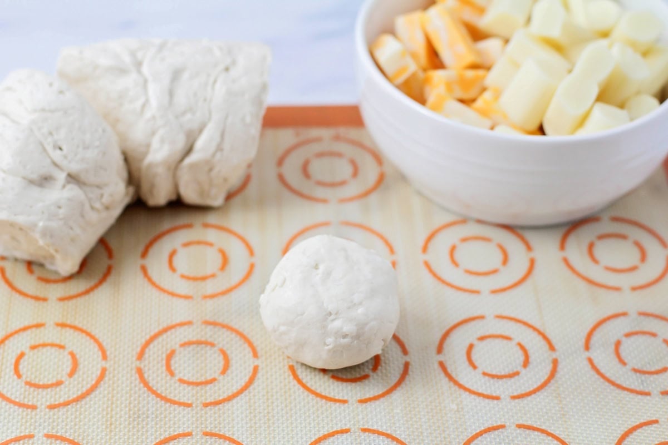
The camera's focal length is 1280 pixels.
In the real scene, the dough piece at (177,111) and the spot at pixel (38,92) are separated by 6 cm, point to point.
The cut cheese stick at (531,93) appears at a camera distance of 50 cm.
From the look of it, the spot at pixel (38,92) is 49 cm from the camera.
Relative to the camera, the round dough ball at (330,303) sits at a depth of 46 cm.
The vector from the orange cheese cube at (450,38) to the round dough ball at (330,303) has a length of 14 cm.
Measured from the camera, the dough piece at (177,111) is 51 cm away.
